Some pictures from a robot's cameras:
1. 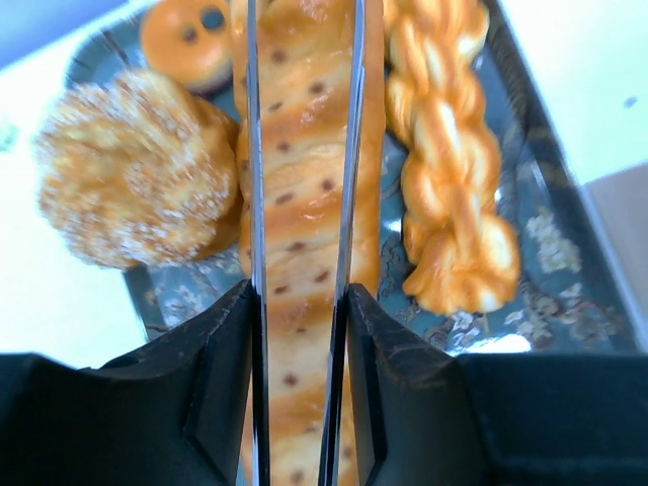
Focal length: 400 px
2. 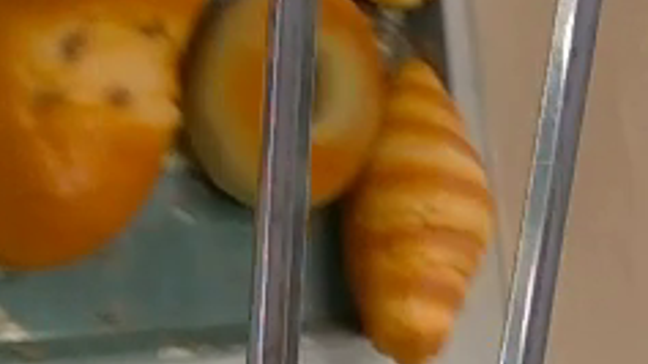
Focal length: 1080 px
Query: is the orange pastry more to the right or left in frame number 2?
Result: Right.
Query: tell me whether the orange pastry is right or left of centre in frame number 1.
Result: Left.
